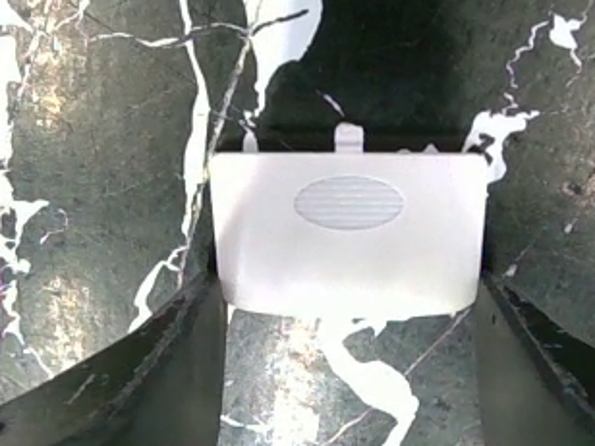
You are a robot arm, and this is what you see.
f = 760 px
What depth would a depth sensor at the camera report for point (101, 271) (meters)? Roughly is fine. 0.15
Are the camera and point (447, 18) separated by more than 0.07 m? yes
How far do you reckon point (163, 0) is from point (215, 226) (meters)? Roughly is fine. 0.04
